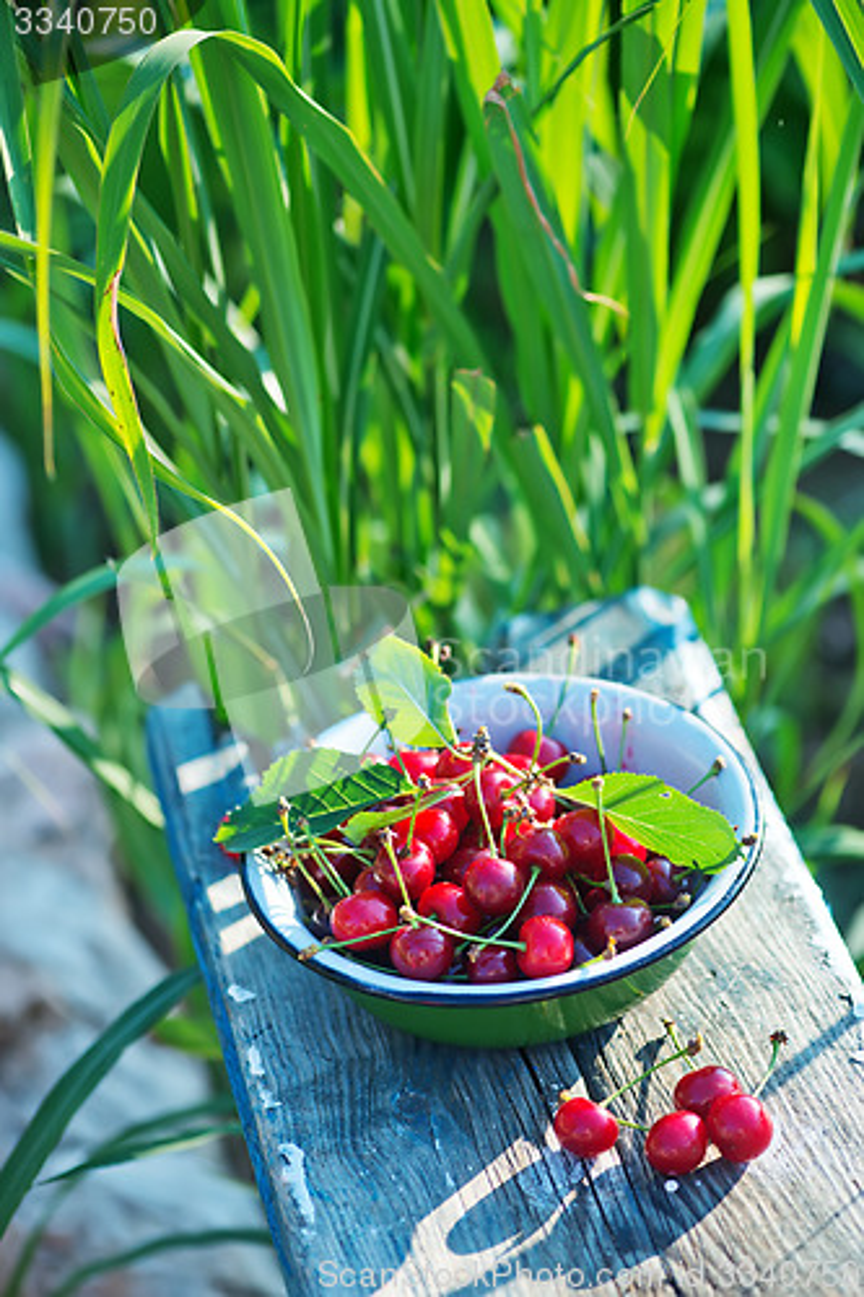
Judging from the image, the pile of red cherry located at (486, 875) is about 4.8 in long.
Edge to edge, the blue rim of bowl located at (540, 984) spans 5.3 in.
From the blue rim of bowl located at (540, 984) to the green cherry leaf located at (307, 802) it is 3.9 in.
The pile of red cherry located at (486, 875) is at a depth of 25.2 in.
